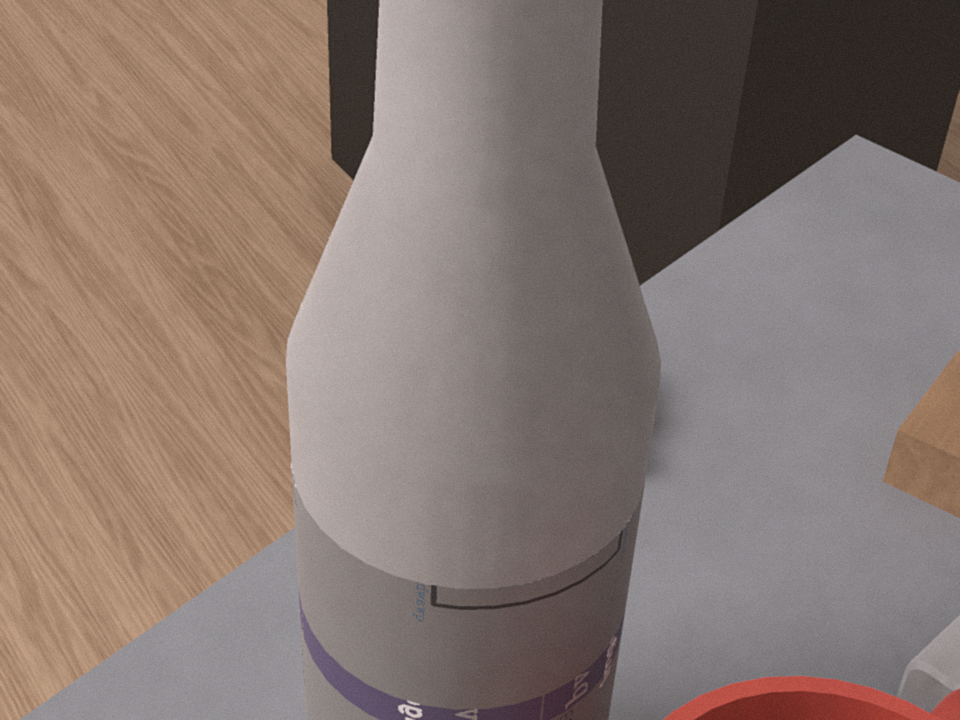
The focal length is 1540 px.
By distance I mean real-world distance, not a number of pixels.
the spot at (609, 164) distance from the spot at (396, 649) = 121.7 cm
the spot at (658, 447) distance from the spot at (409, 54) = 24.7 cm
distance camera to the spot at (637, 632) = 38.1 cm
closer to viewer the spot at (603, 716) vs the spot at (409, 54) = the spot at (409, 54)
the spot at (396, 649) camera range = 25.2 cm
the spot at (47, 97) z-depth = 207.3 cm
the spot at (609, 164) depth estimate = 143.9 cm
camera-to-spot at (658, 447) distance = 43.1 cm
